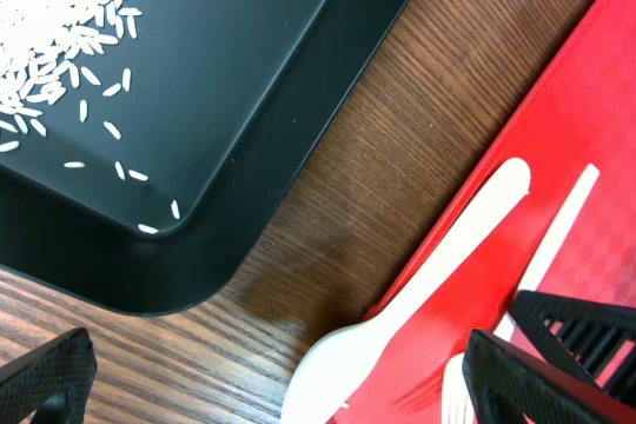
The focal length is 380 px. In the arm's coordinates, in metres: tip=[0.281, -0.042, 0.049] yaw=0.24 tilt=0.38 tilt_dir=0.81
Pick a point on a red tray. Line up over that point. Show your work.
Red tray: pixel (583, 121)
Going straight down, the gripper lands at: (230, 259)
Offset right in the picture ≈ 0.178 m
Offset up in the picture ≈ 0.054 m
Picture right, in the arm's axes = (cos(yaw), sin(yaw)) = (cos(0.24), sin(0.24)) = (0.971, 0.238)
Picture up, in the arm's axes = (-sin(yaw), cos(yaw)) = (-0.238, 0.971)
Move = offset right × picture right + offset up × picture up = 0.178 × (0.971, 0.238) + 0.054 × (-0.238, 0.971) = (0.160, 0.095) m
New position = tip + move = (0.281, -0.042) + (0.160, 0.095) = (0.441, 0.053) m
Distance to move = √(0.160² + 0.095²) = 0.186 m
Lined up before moving (within 0.02 m)? 0.186 ≥ 0.02, so no
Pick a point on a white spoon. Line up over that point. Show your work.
White spoon: pixel (340, 359)
Going straight down, the gripper lands at: (230, 259)
Offset right in the picture ≈ 0.038 m
Offset up in the picture ≈ -0.036 m
Picture right, in the arm's axes = (cos(yaw), sin(yaw)) = (cos(0.24), sin(0.24)) = (0.971, 0.238)
Picture up, in the arm's axes = (-sin(yaw), cos(yaw)) = (-0.238, 0.971)
Move = offset right × picture right + offset up × picture up = 0.038 × (0.971, 0.238) + (-0.036) × (-0.238, 0.971) = (0.045, -0.026) m
New position = tip + move = (0.281, -0.042) + (0.045, -0.026) = (0.326, -0.068) m
Distance to move = √(0.045² + (-0.026)²) = 0.052 m
Lined up before moving (within 0.02 m)? 0.052 ≥ 0.02, so no
